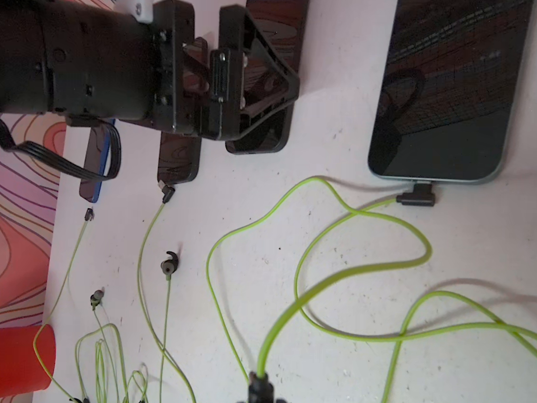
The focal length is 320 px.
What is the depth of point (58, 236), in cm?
61.8
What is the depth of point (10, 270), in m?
0.641
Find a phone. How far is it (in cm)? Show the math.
Pixel: (466, 0)
Opposite edges: (389, 49), (519, 74)
Apparent size = √((519 - 389)² + (74 - 49)²) = 132 px
Real size ≈ 7.4 cm
Depth = focal length · real size / apparent size = 320 · 7.4 / 132 = 17.9 cm
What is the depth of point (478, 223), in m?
0.169
